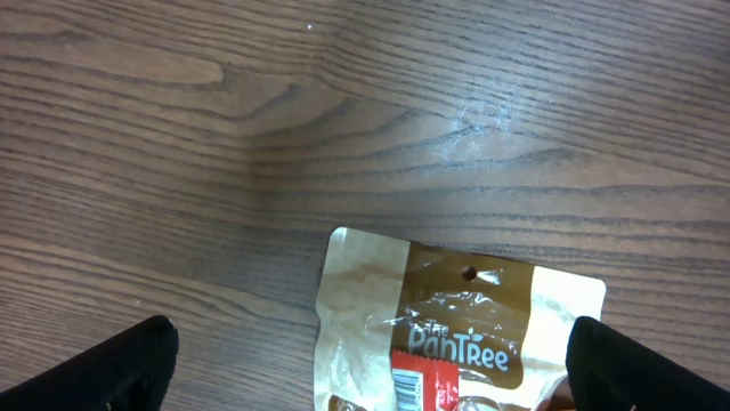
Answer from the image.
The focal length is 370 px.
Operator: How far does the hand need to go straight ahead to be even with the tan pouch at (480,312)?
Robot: ~7.9 cm.
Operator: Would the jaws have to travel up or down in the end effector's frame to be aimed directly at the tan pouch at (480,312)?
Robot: Down.
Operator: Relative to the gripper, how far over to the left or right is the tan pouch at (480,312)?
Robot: Right by 6.1 cm.
